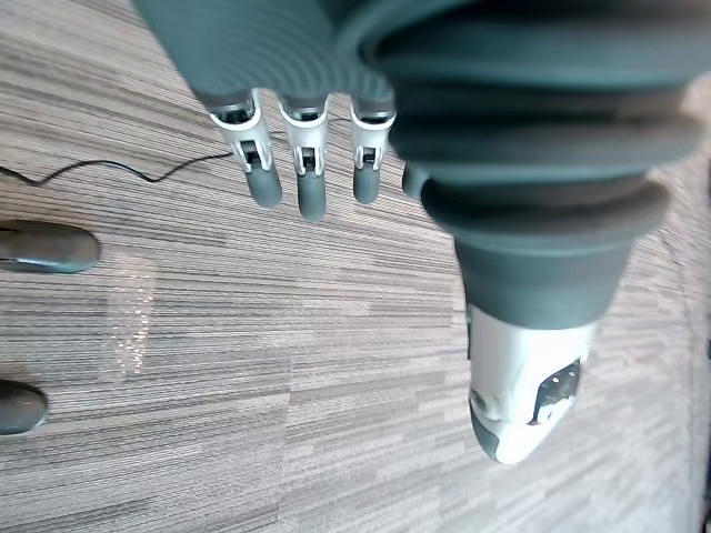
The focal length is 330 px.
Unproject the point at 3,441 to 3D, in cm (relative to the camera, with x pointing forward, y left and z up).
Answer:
(43.8, 47.9, -22.1)

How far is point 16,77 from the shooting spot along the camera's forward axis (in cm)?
43.4

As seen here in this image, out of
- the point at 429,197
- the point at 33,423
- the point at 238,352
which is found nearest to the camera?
the point at 429,197

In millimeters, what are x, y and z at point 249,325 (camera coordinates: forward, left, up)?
(619, 211, -92)

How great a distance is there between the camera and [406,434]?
2.742ft

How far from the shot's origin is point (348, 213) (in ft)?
2.384

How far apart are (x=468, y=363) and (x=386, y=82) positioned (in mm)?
989

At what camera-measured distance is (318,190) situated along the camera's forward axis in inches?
6.26

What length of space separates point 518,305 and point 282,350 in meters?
0.633

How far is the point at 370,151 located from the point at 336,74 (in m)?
0.084

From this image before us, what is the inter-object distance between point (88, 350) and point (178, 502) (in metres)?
0.290

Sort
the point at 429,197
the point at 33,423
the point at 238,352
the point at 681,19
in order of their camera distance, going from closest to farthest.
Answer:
the point at 681,19, the point at 429,197, the point at 33,423, the point at 238,352

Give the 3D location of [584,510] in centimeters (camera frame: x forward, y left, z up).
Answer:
(142.7, -94.7, -100.3)

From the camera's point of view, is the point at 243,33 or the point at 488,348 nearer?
the point at 243,33

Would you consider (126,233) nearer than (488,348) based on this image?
No

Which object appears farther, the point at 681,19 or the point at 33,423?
the point at 33,423

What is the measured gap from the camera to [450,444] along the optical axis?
3.038 feet

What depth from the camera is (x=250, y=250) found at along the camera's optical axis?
2.024 ft

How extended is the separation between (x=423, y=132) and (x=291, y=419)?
0.704 meters

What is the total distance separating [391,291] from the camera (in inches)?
31.46

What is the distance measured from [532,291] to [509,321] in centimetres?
1.1

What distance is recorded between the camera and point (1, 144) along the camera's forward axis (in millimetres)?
431

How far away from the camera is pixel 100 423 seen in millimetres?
498
